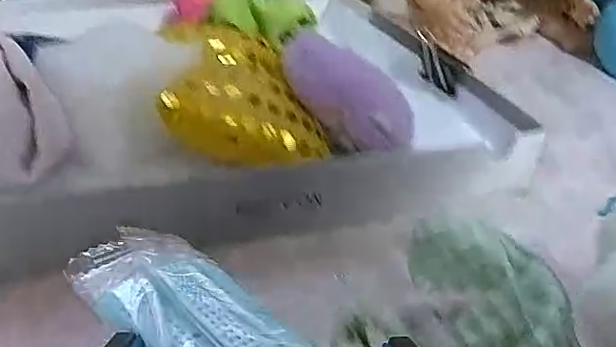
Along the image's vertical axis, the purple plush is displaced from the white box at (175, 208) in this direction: up.
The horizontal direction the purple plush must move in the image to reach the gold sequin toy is left.
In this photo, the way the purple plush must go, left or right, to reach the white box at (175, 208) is left.
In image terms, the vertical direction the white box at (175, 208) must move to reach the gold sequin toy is up.
